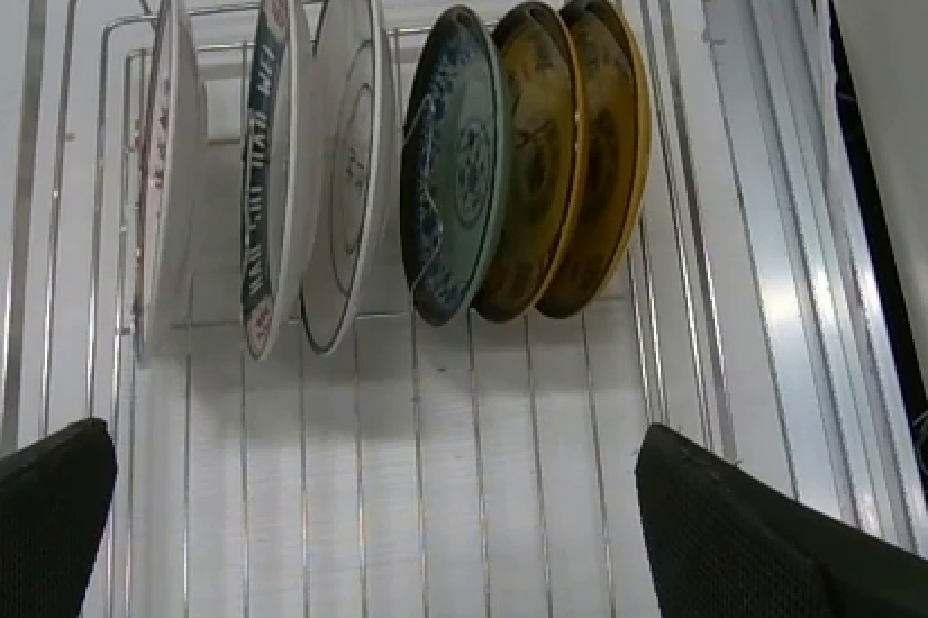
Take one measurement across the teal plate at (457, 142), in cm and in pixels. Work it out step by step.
Physical size ~ 14.1 cm
Edge pixels: (455, 7), (455, 315)
Size in the image = 315 - 7 = 308 px
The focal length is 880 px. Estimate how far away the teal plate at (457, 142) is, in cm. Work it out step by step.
Depth = focal length * physical size / size in the image = 880 * 14.1 / 308 = 40.3 cm
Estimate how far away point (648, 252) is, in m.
0.486
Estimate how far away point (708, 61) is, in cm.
51.6
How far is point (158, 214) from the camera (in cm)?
35.0
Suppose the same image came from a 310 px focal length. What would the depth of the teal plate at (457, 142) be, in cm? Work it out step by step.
Depth = focal length * physical size / size in the image = 310 * 14.1 / 308 = 14.2 cm
